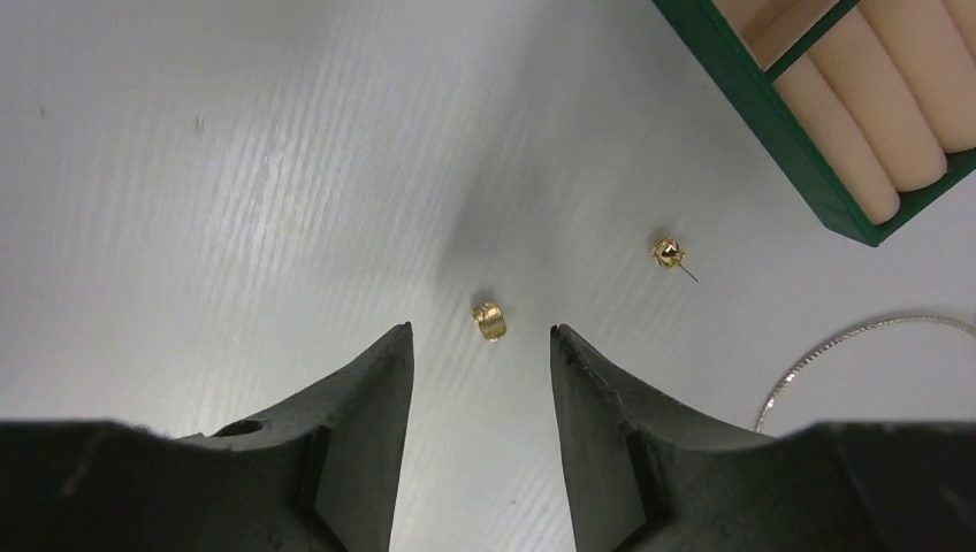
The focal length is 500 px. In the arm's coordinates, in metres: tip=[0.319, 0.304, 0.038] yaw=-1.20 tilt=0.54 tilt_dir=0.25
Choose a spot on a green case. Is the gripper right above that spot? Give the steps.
Green case: pixel (700, 23)
Going straight down, the gripper lands at: (475, 297)
Gap right in the image: about 0.060 m
Gap up in the image: about 0.086 m
Image right, in the arm's axes = (cos(yaw), sin(yaw)) = (cos(-1.20), sin(-1.20)) = (0.362, -0.932)
Image up, in the arm's axes = (-sin(yaw), cos(yaw)) = (0.932, 0.362)
Move = gap right * image right + gap up * image up = 0.060 * (0.362, -0.932) + 0.086 * (0.932, 0.362) = (0.102, -0.025) m
Target = tip + move = (0.319, 0.304) + (0.102, -0.025) = (0.421, 0.279) m
Length of the move = sqrt(0.102^2 + (-0.025)^2) = 0.105 m
Lined up (within 0.02 m)? 0.105 >= 0.02, so no
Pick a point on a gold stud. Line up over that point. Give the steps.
Gold stud: pixel (486, 313)
Going straight down, the gripper lands at: (475, 297)
Gap right in the image: about 0.004 m
Gap up in the image: about -0.006 m
Image right, in the arm's axes = (cos(yaw), sin(yaw)) = (cos(-1.20), sin(-1.20)) = (0.362, -0.932)
Image up, in the arm's axes = (-sin(yaw), cos(yaw)) = (0.932, 0.362)
Move = gap right * image right + gap up * image up = 0.004 * (0.362, -0.932) + (-0.006) * (0.932, 0.362) = (-0.004, -0.006) m
Target = tip + move = (0.319, 0.304) + (-0.004, -0.006) = (0.315, 0.298) m
Length of the move = sqrt((-0.004)^2 + (-0.006)^2) = 0.007 m
Lined up already (within 0.02 m)? 0.007 < 0.02, so yes
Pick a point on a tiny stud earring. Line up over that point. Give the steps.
Tiny stud earring: pixel (669, 252)
Going straight down, the gripper lands at: (475, 297)
Gap right in the image: about 0.067 m
Gap up in the image: about 0.016 m
Image right, in the arm's axes = (cos(yaw), sin(yaw)) = (cos(-1.20), sin(-1.20)) = (0.362, -0.932)
Image up, in the arm's axes = (-sin(yaw), cos(yaw)) = (0.932, 0.362)
Move = gap right * image right + gap up * image up = 0.067 * (0.362, -0.932) + 0.016 * (0.932, 0.362) = (0.039, -0.057) m
Target = tip + move = (0.319, 0.304) + (0.039, -0.057) = (0.358, 0.247) m
Length of the move = sqrt(0.039^2 + (-0.057)^2) = 0.069 m
Lined up already (within 0.02 m)? 0.069 >= 0.02, so no
